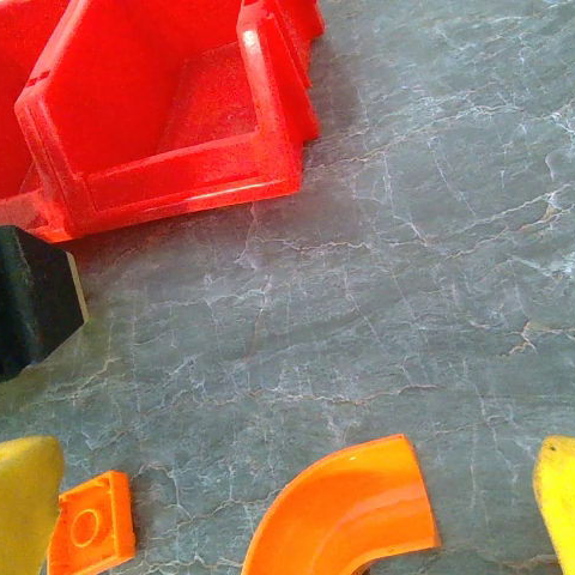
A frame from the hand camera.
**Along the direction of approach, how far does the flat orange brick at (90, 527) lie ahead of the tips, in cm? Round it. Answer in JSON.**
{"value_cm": 5}

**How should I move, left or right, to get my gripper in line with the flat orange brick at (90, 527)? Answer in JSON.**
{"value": "left"}

